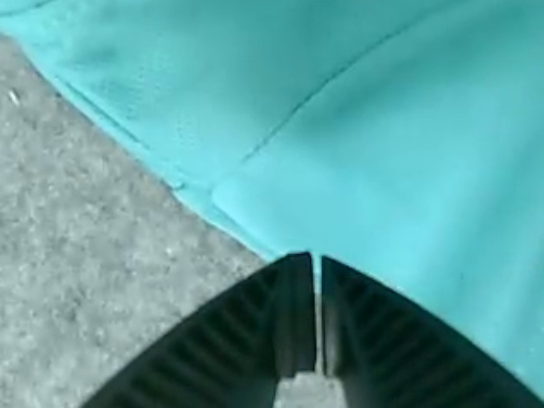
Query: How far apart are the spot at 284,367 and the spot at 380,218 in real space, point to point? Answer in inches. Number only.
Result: 1.7
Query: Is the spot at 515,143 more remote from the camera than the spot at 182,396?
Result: yes
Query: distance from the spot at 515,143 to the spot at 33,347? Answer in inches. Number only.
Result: 4.5
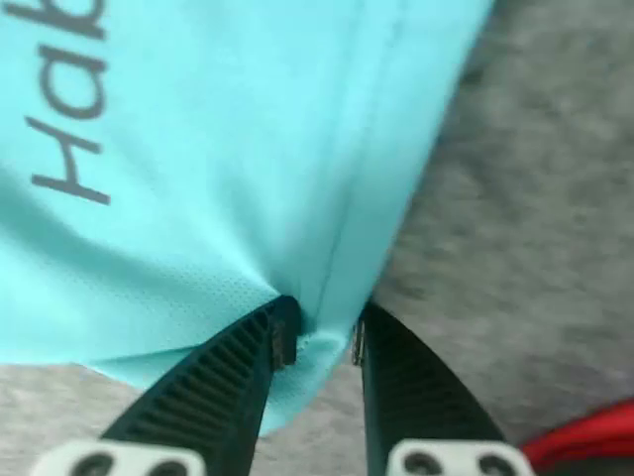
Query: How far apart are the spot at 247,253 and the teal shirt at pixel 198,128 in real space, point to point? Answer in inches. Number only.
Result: 1.3
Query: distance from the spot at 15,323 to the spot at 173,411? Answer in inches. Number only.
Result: 3.0
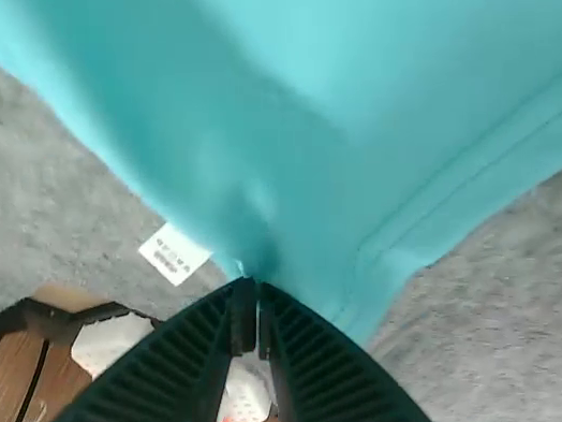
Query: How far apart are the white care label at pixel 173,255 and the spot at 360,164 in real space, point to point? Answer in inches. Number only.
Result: 3.5
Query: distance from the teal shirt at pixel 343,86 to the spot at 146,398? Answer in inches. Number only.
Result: 2.9
